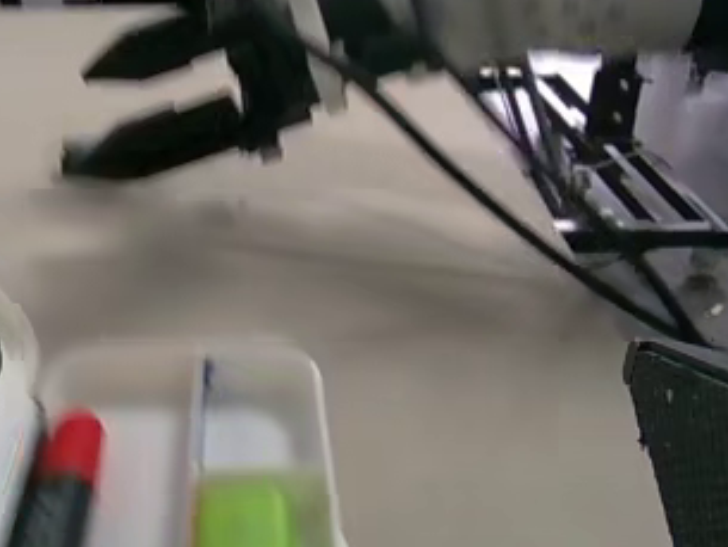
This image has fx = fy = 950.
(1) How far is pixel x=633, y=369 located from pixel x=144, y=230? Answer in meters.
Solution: 0.343 m
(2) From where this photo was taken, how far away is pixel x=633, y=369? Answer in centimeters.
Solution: 10.9 cm
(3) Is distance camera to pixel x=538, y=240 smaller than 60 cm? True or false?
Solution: true
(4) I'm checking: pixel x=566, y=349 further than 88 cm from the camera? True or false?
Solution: false
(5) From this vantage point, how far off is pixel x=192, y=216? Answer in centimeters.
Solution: 43.6 cm
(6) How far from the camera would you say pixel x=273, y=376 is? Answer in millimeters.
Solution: 327 mm
